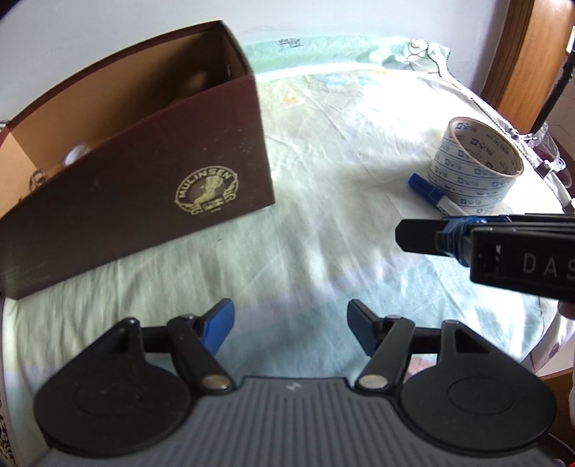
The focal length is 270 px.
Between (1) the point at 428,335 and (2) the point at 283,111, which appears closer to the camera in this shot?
(1) the point at 428,335

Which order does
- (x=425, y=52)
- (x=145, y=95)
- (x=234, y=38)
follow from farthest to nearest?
(x=425, y=52) > (x=145, y=95) > (x=234, y=38)

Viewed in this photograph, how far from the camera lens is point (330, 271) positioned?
188 mm

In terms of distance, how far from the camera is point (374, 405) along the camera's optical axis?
51 mm

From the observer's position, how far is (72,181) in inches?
4.09

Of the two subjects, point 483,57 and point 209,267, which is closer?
point 209,267

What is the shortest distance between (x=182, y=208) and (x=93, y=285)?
115 millimetres

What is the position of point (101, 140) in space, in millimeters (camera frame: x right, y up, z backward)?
(-266, 135, -274)

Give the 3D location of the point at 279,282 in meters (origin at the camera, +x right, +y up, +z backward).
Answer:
(-0.012, -0.030, -0.184)

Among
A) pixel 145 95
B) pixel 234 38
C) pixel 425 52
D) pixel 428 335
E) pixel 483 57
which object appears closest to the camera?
pixel 428 335

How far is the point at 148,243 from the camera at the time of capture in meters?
0.189

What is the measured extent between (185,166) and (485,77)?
2.360 ft

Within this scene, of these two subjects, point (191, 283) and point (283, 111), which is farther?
point (283, 111)

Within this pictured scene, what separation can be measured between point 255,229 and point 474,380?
179mm

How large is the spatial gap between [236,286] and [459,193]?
0.655 ft

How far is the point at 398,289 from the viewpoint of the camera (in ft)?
0.590

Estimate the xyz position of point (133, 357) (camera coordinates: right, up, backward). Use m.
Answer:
(-0.048, -0.034, -0.062)

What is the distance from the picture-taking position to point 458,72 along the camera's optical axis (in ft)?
1.418

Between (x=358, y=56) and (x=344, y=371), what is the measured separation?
423 mm

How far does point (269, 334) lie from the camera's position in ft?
0.543

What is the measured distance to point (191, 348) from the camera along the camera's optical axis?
0.075 metres

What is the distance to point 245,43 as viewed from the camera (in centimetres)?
30.5

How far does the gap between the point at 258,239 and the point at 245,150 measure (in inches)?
2.81
